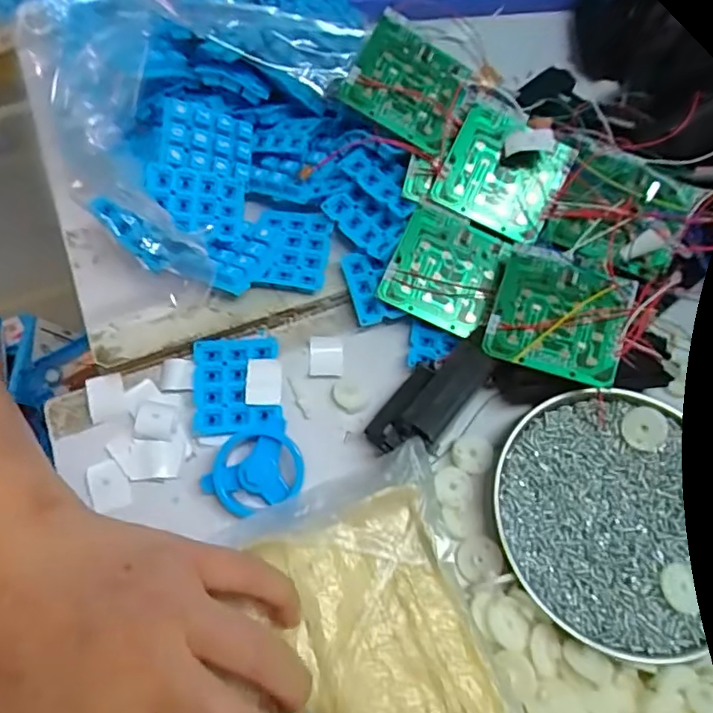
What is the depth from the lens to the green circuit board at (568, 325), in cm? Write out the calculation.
Opposite edges: (494, 296), (623, 333)
Physical span across the view ≈ 7.6 cm
Span in pixels = sqrt((623 - 494)^2 + (333 - 296)^2) = 134 px
Focal length ≈ 580 px
Depth = focal length * physical span / span in pixels = 580 * 7.6 / 134 = 32.9 cm
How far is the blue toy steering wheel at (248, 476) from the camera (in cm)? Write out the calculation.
Opposite edges: (201, 478), (303, 477)
Physical span across the view ≈ 5.6 cm
Span in pixels = sqrt((303 - 201)^2 + (478 - 477)^2) = 102 px
Depth = focal length * physical span / span in pixels = 580 * 5.6 / 102 = 31.8 cm
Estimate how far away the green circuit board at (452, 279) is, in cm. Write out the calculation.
Opposite edges: (395, 248), (493, 294)
Physical span across the view ≈ 6.7 cm
Span in pixels = sqrt((493 - 395)^2 + (294 - 248)^2) = 108 px
Depth = focal length * physical span / span in pixels = 580 * 6.7 / 108 = 36.0 cm
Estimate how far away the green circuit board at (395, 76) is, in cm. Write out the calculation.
Opposite edges: (358, 53), (458, 114)
Physical span across the view ≈ 7.4 cm
Span in pixels = sqrt((458 - 358)^2 + (114 - 53)^2) = 117 px
Depth = focal length * physical span / span in pixels = 580 * 7.4 / 117 = 36.7 cm
